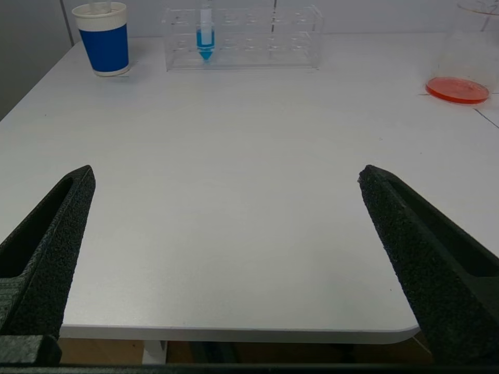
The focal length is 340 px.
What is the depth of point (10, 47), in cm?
73.8
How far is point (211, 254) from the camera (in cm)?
26.1
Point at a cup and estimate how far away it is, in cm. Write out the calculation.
Position in the image: (103, 27)
Edges: (82, 41), (127, 38)
Size in pixels = √((127 - 82)² + (41 - 38)²) = 45 px
True size ≈ 6.7 cm
Depth = focal length × true size / size in pixels = 340 × 6.7 / 45 = 50.6 cm
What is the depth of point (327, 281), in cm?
23.9
